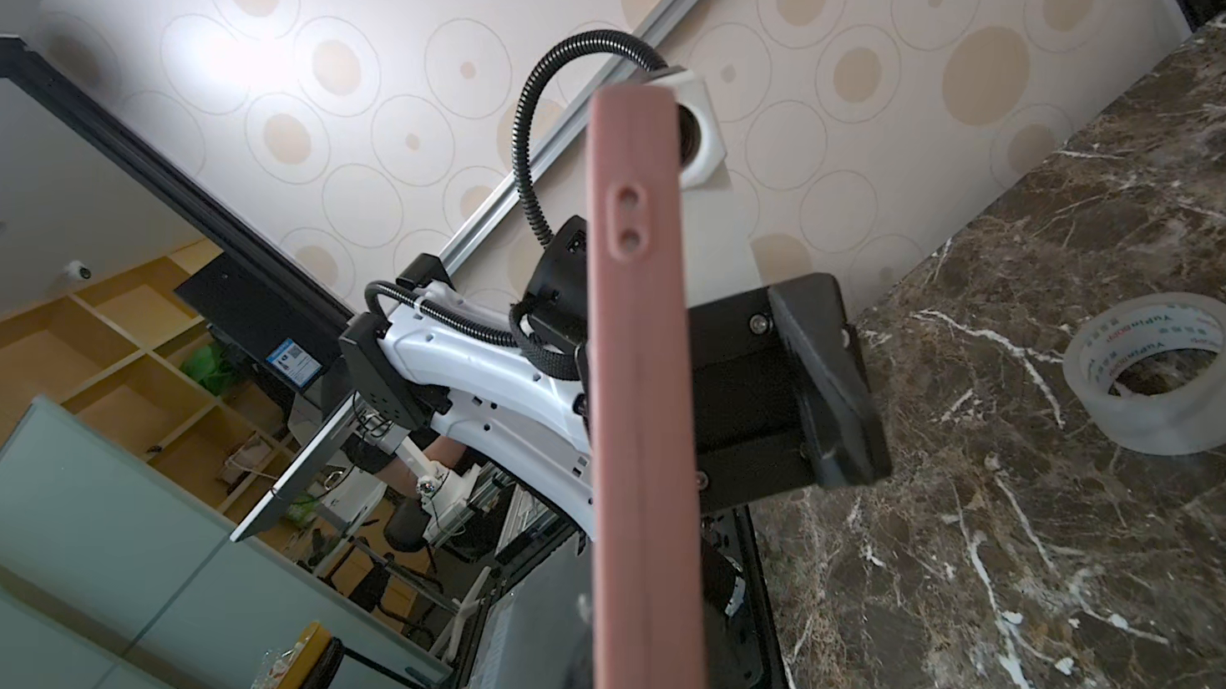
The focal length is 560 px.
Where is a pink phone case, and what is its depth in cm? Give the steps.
Location: (650, 686)
Endpoints: (592, 453), (694, 451)
Span in pixels = √((694 − 592)² + (453 − 451)²) = 102 px
Actual span ≈ 1.2 cm
Depth = focal length × actual span / span in pixels = 560 × 1.2 / 102 = 6.6 cm
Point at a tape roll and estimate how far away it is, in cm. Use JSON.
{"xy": [1184, 421], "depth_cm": 35.1}
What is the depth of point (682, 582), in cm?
6.4
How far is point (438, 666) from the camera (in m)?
2.545
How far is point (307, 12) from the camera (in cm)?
65.0
